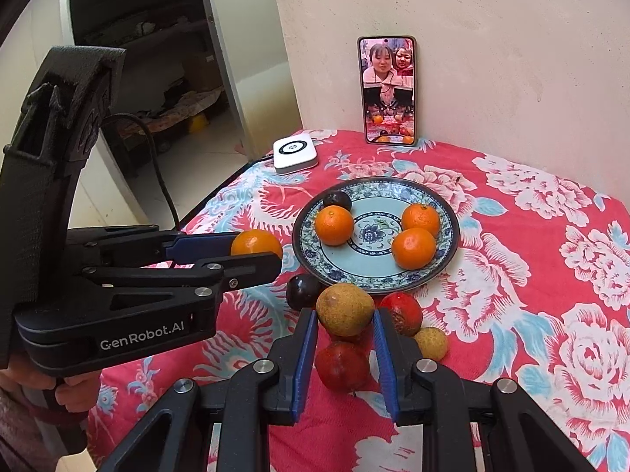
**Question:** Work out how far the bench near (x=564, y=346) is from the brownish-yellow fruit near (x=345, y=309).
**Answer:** roughly 7in

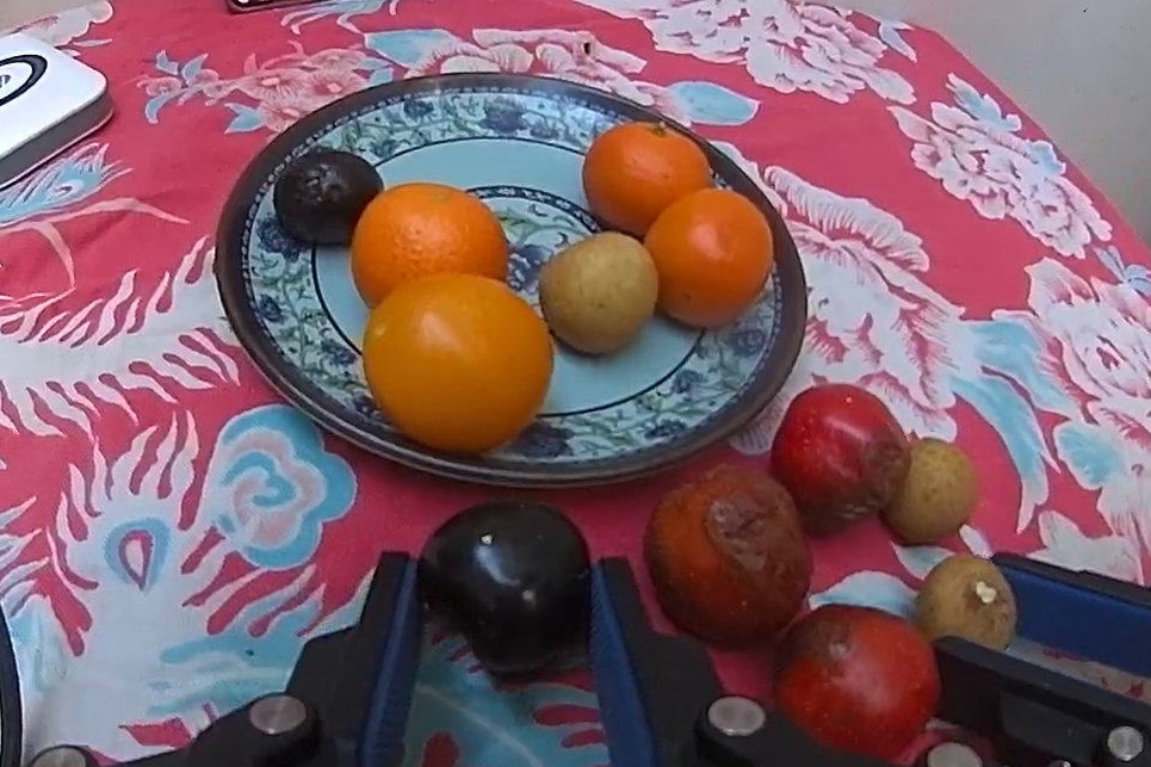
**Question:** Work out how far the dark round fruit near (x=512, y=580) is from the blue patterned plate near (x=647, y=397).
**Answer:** roughly 3in

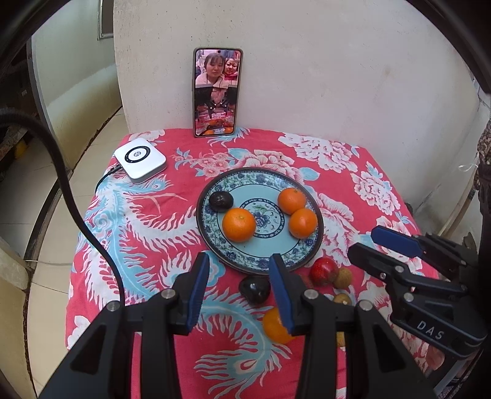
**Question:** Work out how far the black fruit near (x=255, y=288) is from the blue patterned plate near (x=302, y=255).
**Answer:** roughly 3in

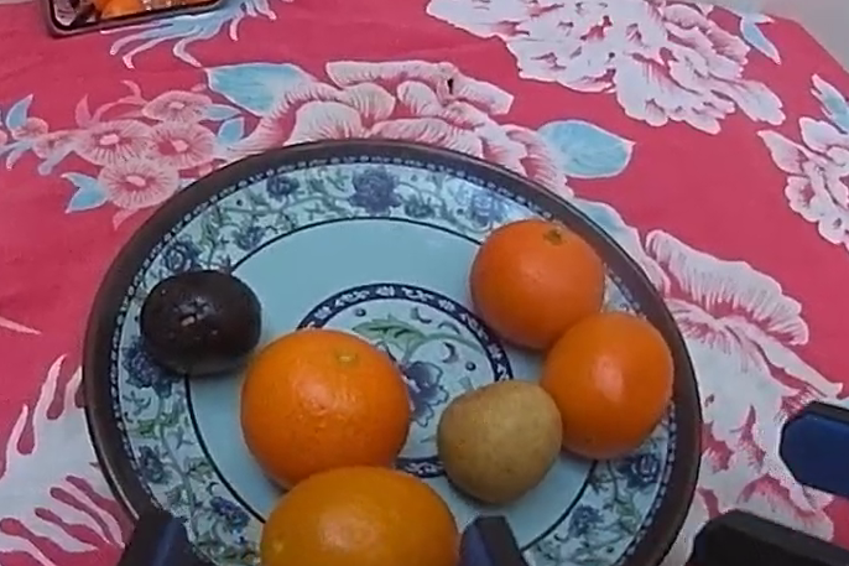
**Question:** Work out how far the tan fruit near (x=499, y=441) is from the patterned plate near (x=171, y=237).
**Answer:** roughly 4in

